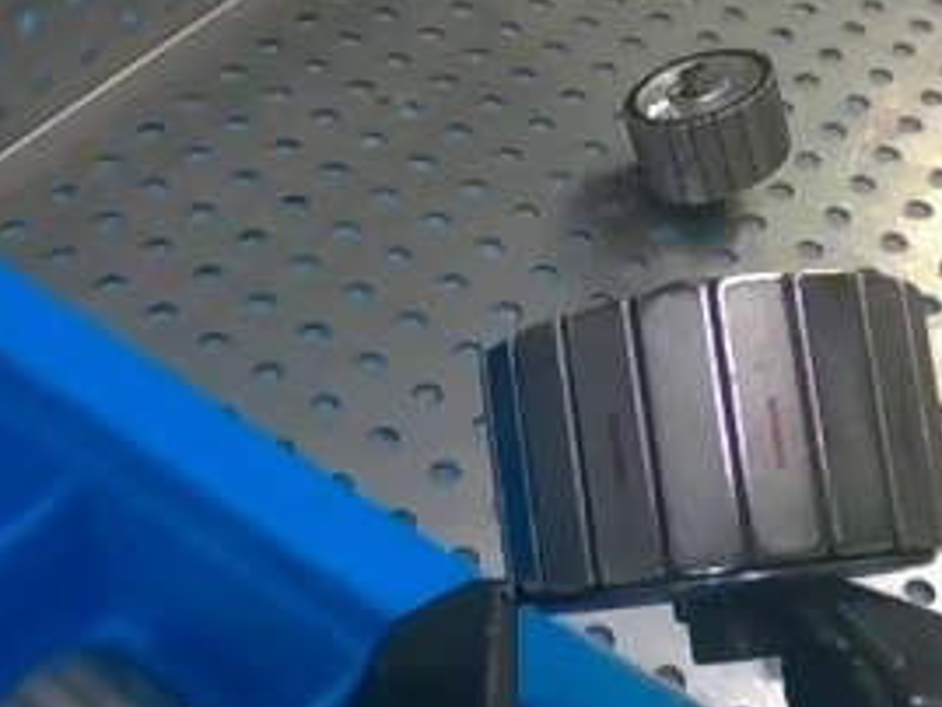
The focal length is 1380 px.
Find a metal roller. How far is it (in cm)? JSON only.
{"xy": [730, 428], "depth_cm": 9.4}
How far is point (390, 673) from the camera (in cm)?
8.8
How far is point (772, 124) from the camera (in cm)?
30.8
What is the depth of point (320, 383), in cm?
27.5
